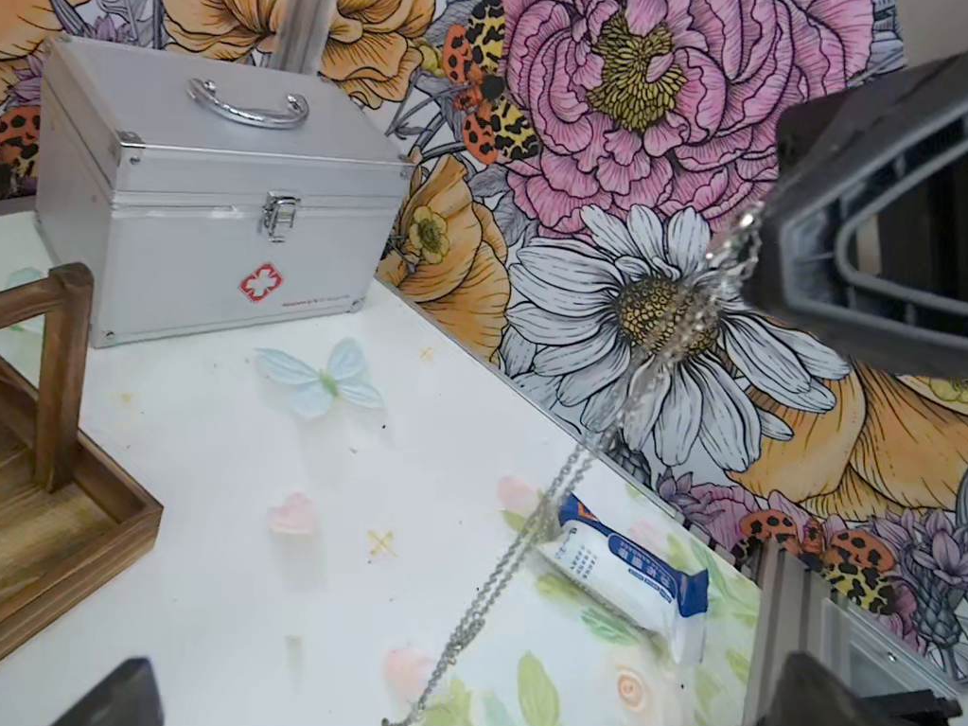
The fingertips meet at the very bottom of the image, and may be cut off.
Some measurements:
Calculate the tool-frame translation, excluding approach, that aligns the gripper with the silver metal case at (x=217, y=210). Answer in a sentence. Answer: You'd move 190 millimeters to the left and 48 millimeters down.
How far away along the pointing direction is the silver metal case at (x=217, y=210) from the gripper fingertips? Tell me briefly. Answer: Around 400 millimeters to go.
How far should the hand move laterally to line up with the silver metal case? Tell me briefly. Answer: 190 millimeters to the left, approximately.
